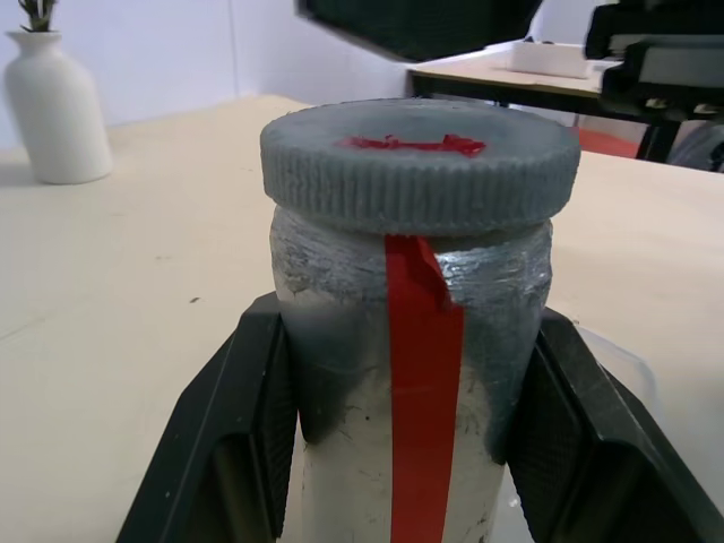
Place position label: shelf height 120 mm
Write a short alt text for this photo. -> A black gripper holds a grey-capped container with a red stripe above a pale tabletop.
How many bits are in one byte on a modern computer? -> Eight bits
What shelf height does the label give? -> The label gives a shelf height of 120 mm.
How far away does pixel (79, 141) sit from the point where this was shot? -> 0.443 m
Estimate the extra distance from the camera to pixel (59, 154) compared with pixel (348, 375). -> 0.374 m
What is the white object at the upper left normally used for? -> It is a vase, normally used for holding flowers or stems.
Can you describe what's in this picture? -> Two black gripper fingers hold a cylindrical container with a ridged lid and red tape, with a white vase on the light table behind it and another table in the background.
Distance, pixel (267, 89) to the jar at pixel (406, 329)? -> 0.858 m
